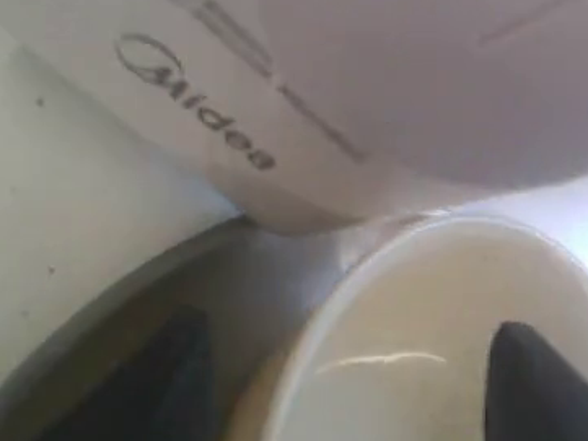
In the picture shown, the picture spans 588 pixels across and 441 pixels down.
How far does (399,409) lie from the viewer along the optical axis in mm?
227

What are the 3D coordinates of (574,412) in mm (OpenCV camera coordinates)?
(31, 22, 90)

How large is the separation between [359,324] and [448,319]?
0.03 meters

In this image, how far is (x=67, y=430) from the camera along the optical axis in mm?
86

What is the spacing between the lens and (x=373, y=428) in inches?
8.72

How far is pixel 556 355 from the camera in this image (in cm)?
10.5

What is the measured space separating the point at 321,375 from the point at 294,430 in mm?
16

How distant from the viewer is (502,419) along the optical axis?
0.11 m

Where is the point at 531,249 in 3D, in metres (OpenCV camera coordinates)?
(0.061, 0.008, 0.205)

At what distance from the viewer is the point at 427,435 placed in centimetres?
23.0

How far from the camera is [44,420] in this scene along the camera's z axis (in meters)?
0.16

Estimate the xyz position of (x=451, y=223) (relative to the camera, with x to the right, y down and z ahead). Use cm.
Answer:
(3.7, 0.1, 18.9)

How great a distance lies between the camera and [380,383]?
224 mm

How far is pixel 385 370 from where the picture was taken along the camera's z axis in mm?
225
